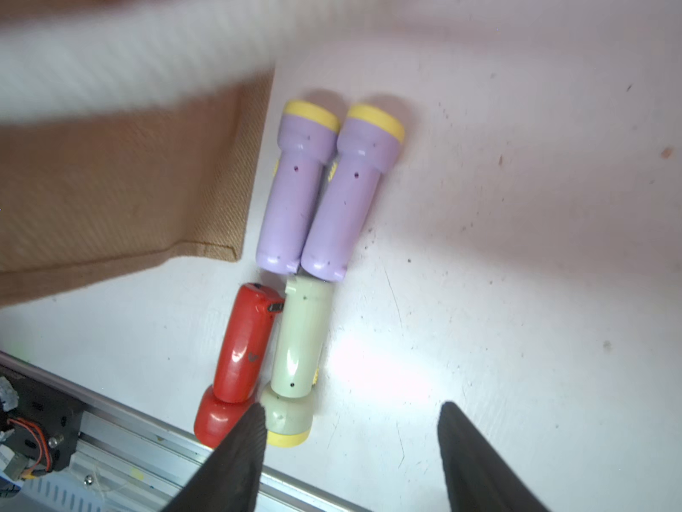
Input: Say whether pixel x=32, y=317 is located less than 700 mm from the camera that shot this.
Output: Yes
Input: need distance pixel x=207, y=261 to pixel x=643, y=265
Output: About 357 mm apart.
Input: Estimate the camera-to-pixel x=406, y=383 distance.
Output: Around 240 mm.
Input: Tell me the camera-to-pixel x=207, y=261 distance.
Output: Approximately 275 mm.
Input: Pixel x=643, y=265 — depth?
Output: I'd estimate 203 mm.
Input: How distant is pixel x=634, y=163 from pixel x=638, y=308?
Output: Roughly 100 mm in a straight line.
